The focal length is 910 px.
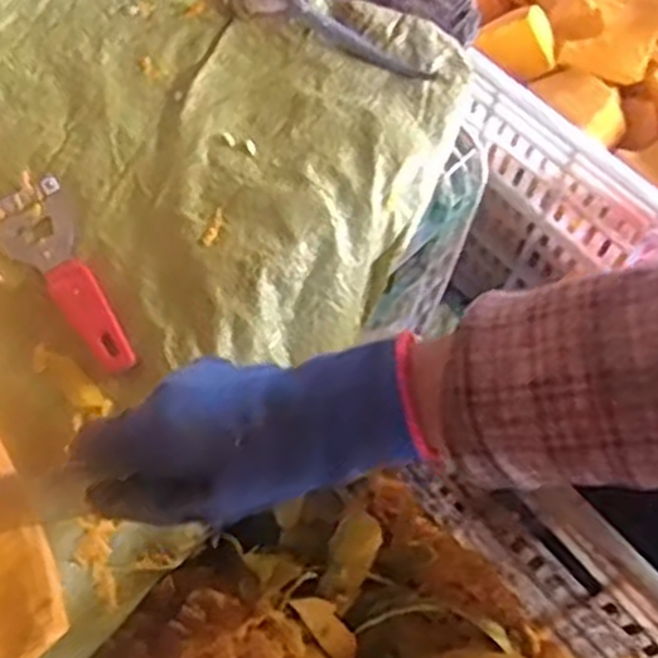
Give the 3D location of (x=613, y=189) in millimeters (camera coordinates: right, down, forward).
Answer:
(220, -112, 770)

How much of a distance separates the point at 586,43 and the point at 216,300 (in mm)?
579

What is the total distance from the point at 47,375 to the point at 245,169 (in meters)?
0.198

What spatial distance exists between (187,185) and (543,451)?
0.316m

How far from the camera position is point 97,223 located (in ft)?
1.961

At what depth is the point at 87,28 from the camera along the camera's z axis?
67.0 centimetres

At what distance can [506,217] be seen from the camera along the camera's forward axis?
0.913m

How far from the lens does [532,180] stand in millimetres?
871

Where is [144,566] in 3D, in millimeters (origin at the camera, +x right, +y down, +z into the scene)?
(-115, 146, 548)

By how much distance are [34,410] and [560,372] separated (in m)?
0.301

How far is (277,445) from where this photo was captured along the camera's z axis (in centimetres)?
43.1

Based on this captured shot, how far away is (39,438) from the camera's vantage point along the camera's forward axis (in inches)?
20.36

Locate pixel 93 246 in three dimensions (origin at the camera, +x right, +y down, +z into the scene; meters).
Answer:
(-0.157, -0.055, 0.587)

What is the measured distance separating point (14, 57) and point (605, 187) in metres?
0.477

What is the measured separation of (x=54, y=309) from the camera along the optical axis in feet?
1.837

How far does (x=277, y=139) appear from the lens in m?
0.647

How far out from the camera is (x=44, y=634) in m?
0.458
